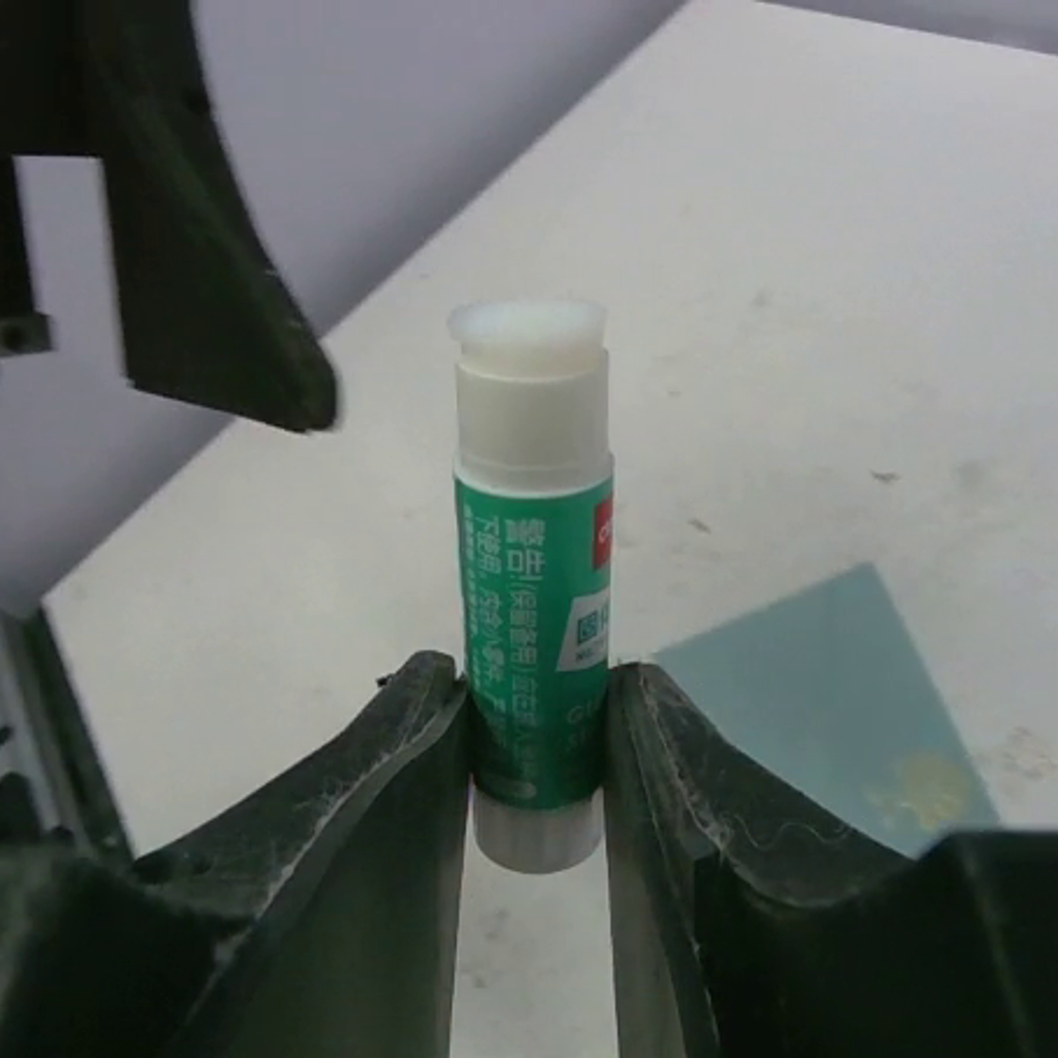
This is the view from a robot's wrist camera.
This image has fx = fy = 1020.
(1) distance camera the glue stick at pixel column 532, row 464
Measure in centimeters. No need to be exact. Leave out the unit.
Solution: 11
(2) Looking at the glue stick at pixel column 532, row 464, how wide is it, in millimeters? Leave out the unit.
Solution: 18
